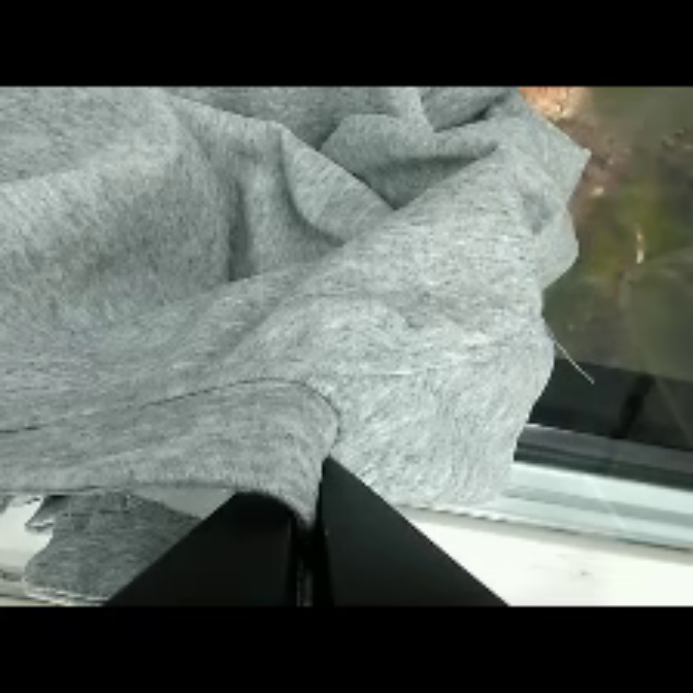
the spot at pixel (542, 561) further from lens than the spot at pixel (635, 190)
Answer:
yes
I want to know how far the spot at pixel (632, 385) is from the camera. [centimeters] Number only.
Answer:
39.6
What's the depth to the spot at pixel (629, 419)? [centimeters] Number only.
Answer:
40.3
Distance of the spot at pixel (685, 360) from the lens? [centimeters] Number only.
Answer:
39.0
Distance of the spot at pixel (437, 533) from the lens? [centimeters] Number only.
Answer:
42.7
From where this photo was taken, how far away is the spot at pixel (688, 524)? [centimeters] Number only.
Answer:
42.4
